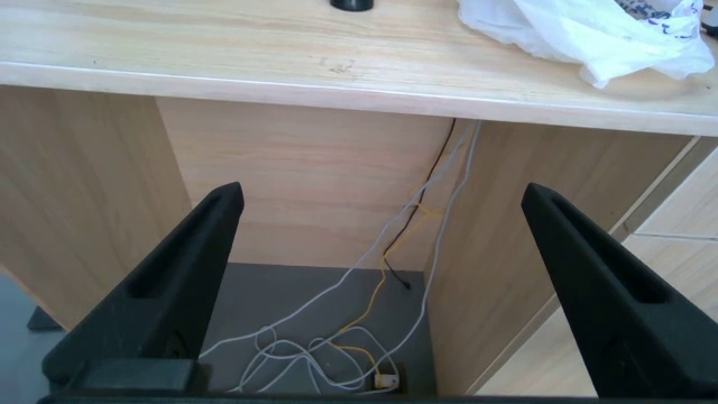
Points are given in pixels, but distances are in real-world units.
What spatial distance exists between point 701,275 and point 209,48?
2.276 feet

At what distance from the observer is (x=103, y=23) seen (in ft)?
1.118

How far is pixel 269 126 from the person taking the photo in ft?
2.846

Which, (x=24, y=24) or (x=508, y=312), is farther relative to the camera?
(x=508, y=312)

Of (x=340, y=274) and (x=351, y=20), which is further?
(x=340, y=274)

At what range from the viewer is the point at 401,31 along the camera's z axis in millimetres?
374

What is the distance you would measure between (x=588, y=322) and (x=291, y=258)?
3.918 ft

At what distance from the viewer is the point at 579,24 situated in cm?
30.5

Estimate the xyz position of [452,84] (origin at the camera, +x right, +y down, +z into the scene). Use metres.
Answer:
(0.085, -0.109, 0.315)

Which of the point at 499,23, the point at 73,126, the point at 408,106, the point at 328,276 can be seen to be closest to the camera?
the point at 408,106

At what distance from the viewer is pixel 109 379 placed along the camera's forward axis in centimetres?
6.3

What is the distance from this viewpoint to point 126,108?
723mm

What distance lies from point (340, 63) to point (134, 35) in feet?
0.604

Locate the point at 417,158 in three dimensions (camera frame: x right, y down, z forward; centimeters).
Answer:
(16.1, -13.2, 92.5)

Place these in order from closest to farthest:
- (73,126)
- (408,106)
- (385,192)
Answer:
(408,106), (73,126), (385,192)

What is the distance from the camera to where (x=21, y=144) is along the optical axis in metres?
0.513

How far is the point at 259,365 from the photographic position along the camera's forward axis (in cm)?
106.8

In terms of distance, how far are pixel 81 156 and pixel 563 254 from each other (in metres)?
0.732

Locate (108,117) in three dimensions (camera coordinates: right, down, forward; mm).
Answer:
(-445, -173, 673)

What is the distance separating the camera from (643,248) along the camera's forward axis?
0.472 meters

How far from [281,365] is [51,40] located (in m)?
0.957

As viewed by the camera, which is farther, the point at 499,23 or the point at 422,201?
the point at 422,201

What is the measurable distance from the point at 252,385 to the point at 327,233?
475mm
